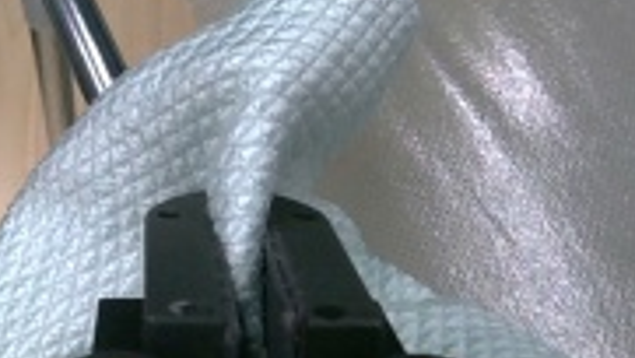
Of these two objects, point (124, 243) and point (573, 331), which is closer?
point (124, 243)

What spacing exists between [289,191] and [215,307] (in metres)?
0.049

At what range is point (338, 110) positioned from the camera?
5.37 inches

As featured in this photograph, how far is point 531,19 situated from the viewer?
31.4 centimetres

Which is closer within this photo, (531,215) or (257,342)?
(257,342)

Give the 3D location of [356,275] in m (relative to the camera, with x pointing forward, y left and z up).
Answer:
(0.086, -0.004, -0.011)

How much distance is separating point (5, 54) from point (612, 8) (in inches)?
10.64

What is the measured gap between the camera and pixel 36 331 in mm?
94

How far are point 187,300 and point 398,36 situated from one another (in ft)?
0.285

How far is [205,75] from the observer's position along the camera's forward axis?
121 millimetres

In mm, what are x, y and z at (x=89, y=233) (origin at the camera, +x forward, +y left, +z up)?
(115, 35, -8)

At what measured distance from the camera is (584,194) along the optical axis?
28.0cm

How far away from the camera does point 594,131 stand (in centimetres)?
29.5

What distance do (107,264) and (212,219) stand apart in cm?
2.1

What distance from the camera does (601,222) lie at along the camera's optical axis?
276 millimetres

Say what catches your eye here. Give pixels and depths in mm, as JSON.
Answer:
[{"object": "cloth", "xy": [254, 114], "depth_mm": 115}]

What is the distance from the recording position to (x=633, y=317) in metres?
0.259
